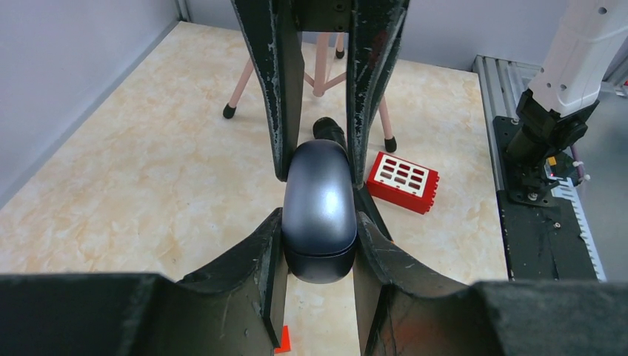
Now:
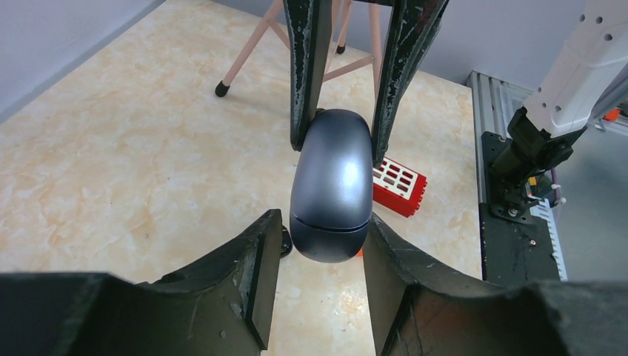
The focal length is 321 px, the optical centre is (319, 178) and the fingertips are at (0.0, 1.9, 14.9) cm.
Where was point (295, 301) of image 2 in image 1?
[319, 309]
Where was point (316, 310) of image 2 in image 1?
[341, 316]
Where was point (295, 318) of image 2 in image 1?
[321, 326]
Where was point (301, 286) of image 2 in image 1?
[323, 294]
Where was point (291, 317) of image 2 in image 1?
[317, 325]
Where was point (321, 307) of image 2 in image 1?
[345, 313]
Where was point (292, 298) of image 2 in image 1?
[316, 306]
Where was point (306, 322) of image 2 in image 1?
[332, 329]
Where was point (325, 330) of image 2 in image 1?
[352, 335]
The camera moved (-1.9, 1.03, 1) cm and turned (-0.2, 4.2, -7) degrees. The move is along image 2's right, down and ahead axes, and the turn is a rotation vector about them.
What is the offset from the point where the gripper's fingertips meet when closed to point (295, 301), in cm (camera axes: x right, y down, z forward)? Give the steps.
Match in image 1: (319, 309)
Lens distortion: small
With the camera's turn undone = (319, 309) rotated by (0.2, -4.2, 7) degrees = (280, 306)
Shift in x = 280 − 295 = -15 px
Pixels from centre = 280 − 319 = -39 px
Depth = (focal length × move right − pixels from centre × move ahead) ÷ shift = (321 × (-1.9) − (-39) × 1) ÷ (-15) = (-609.9 − (-39)) ÷ (-15) = -570.9 ÷ (-15) = 38.1 cm
Right of the camera = (x − centre x) × depth ÷ focal length = (295 − 319) × 38.1 ÷ 321 = -2.8 cm
Down from the camera = (y − centre y) × depth ÷ focal length = (301 − 178) × 38.1 ÷ 321 = 14.6 cm
Offset = (right, down, depth) − fingertips = (-2.8, 14.6, 38.1) − (0.0, 1.9, 14.9) = (-2.8, 12.7, 23.2) cm
Between the fingers? no
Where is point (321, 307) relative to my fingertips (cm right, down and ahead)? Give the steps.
Match in image 1: (345, 313)
Lens distortion: small
With the camera's turn undone = (345, 313) rotated by (0.2, -4.2, 7) degrees = (305, 312)
Shift in x = 305 − 321 = -16 px
Pixels from centre = 305 − 319 = -14 px
Depth = (focal length × move right − pixels from centre × move ahead) ÷ shift = (321 × (-1.9) − (-14) × 1) ÷ (-16) = (-609.9 − (-14)) ÷ (-16) = -595.9 ÷ (-16) = 37.2 cm
Right of the camera ≈ 0.2 cm
Down from the camera ≈ 15.1 cm
Offset = (right, down, depth) − fingertips = (0.2, 15.1, 37.2) − (0.0, 1.9, 14.9) = (0.2, 13.2, 22.3) cm
Between the fingers? no
